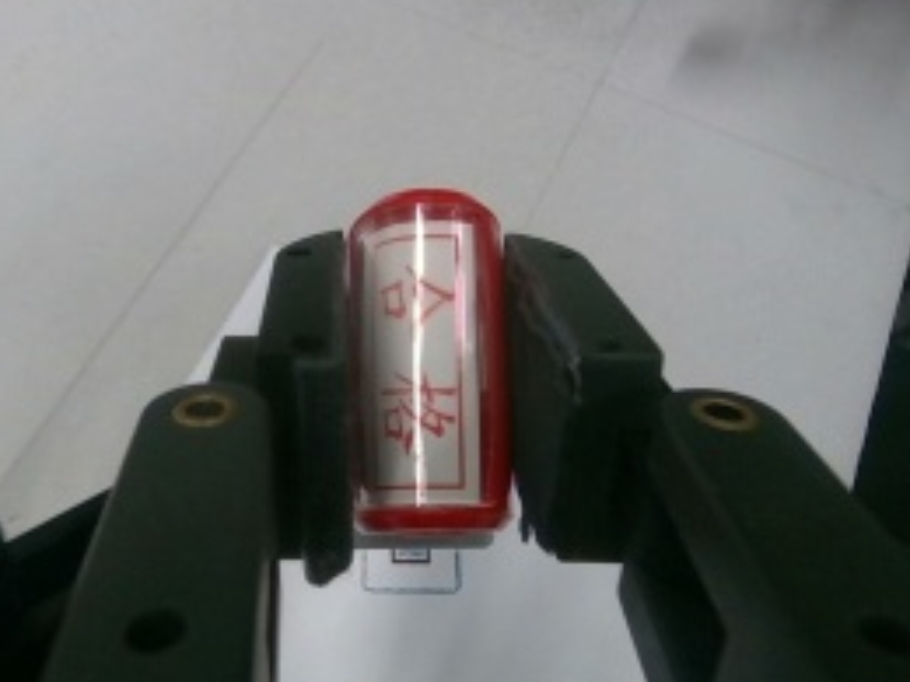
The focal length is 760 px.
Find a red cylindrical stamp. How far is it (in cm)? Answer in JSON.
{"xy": [428, 459], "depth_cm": 10.2}
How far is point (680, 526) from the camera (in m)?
0.072
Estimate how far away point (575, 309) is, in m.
0.092
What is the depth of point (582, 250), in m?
0.228
